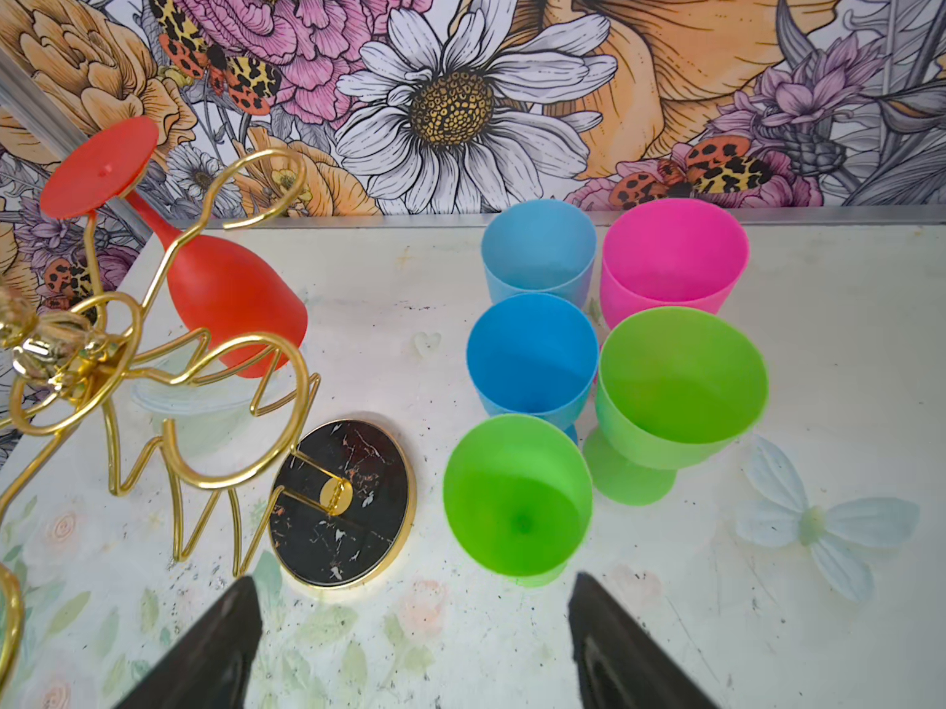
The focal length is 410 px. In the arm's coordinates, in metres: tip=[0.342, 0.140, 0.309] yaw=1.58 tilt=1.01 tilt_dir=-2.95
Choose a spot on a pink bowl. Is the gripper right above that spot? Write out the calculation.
Pink bowl: at (677, 244)
Where the gripper would land: (509, 610)
Gap right in the image ≈ 0.158 m
Gap up in the image ≈ 0.220 m
Image right, in the arm's axes = (cos(yaw), sin(yaw)) = (cos(1.58), sin(1.58)) = (-0.009, 1.000)
Image up, in the arm's axes = (-sin(yaw), cos(yaw)) = (-1.000, -0.009)
Move = gap right × image right + gap up × image up = 0.158 × (-0.009, 1.000) + 0.220 × (-1.000, -0.009) = (-0.221, 0.156) m
Goal = tip + move = (0.342, 0.140) + (-0.221, 0.156) = (0.121, 0.296) m
Distance to move = √((-0.221)² + 0.156²) = 0.271 m
Lined up (within 0.02 m)? 0.271 ≥ 0.02, so no
